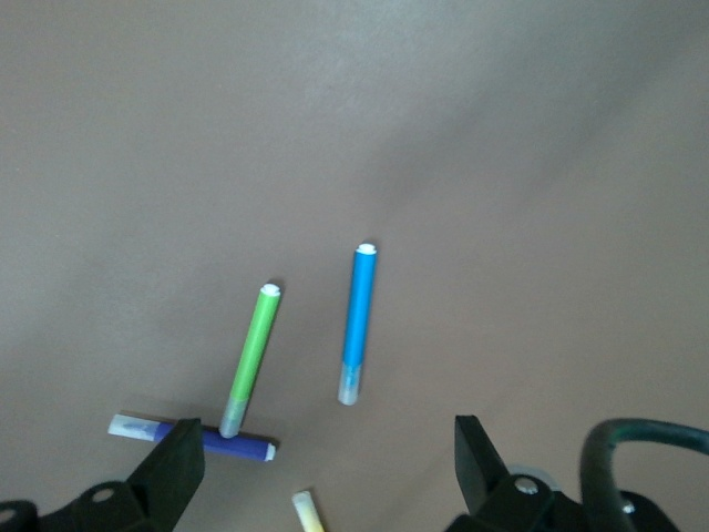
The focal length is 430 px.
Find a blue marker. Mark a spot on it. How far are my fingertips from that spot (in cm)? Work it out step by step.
Where the fingertips would meet: pixel (328, 424), depth ~ 16.4 cm
Blue marker: pixel (357, 323), depth ~ 33.7 cm
Ahead = object depth - fingertip depth = 33.7 - 16.4 = 17.3 cm
Right of the fingertips ~ 1.1 cm
Down from the fingertips ~ -1.6 cm
Straight-line distance = sqrt(ahead**2 + right**2 + down**2) = sqrt(17.3**2 + 1.1**2 + (-1.6)**2) = 17.4 cm
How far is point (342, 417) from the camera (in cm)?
36.5
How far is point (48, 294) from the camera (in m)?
0.319
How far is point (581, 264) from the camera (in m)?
0.356
